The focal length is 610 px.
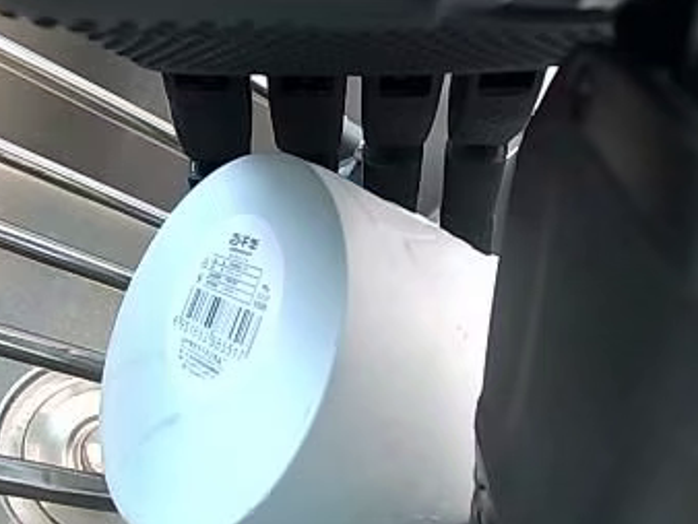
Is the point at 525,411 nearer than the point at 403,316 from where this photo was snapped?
Yes

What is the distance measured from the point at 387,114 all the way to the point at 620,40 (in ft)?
0.277

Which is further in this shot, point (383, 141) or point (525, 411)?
point (383, 141)

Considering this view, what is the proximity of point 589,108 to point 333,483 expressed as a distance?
0.053m

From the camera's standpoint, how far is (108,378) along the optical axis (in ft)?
0.337

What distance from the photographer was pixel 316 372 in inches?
2.93

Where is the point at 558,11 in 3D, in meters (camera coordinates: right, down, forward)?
(0.019, -0.023, 0.057)

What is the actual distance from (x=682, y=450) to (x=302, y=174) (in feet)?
0.199

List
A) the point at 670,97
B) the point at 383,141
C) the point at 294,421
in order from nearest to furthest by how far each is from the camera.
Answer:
the point at 670,97 < the point at 294,421 < the point at 383,141

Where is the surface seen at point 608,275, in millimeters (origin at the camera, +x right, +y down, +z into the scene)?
(21, 1, 50)

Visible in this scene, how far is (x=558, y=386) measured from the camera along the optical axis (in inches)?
2.21

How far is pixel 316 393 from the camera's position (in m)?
0.073

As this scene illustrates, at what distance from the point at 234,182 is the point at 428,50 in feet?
0.129

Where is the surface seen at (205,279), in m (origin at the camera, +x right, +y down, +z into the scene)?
(-0.022, 0.003, 0.094)

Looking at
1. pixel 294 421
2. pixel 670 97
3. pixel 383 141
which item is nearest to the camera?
pixel 670 97

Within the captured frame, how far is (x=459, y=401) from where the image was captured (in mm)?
85

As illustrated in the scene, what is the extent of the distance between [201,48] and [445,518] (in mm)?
72

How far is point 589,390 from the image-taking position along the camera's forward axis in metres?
0.053

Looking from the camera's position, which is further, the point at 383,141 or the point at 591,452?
the point at 383,141

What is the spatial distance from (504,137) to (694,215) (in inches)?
3.62

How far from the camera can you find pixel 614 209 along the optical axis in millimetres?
49

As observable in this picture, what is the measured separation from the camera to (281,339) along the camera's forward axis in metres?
0.080

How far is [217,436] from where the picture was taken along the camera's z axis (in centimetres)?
8.2
